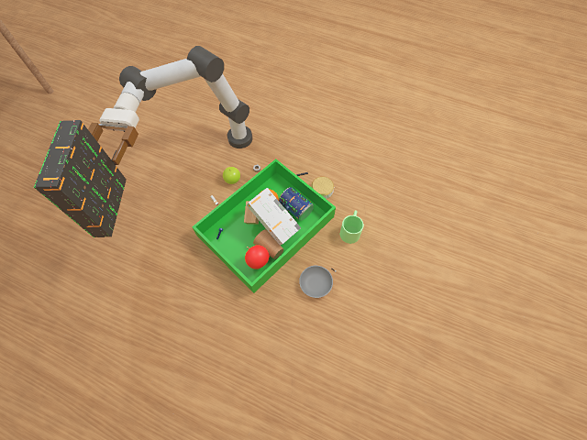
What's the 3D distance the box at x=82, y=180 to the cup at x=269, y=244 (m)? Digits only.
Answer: 0.58
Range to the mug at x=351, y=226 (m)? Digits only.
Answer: 1.34
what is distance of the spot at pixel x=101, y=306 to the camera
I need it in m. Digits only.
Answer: 1.21
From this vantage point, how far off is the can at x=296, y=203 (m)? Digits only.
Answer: 1.30
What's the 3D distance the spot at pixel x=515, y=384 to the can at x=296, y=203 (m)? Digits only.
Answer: 0.87
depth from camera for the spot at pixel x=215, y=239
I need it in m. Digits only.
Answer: 1.32
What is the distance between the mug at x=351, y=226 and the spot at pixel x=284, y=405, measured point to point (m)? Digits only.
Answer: 0.62
